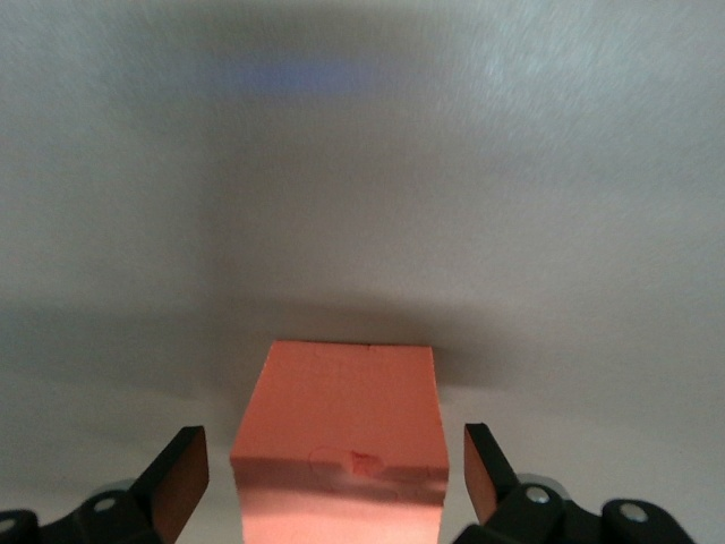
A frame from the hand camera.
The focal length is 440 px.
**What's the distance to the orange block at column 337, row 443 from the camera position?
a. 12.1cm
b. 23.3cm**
a

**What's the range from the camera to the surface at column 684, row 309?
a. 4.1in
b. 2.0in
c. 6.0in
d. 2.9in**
c

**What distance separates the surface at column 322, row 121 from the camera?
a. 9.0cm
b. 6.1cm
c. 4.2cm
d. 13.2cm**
d

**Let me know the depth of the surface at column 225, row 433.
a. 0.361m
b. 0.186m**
b

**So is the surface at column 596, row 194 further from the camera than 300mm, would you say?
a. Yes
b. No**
b

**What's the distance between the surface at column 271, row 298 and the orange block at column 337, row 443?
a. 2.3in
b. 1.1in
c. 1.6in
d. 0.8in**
a

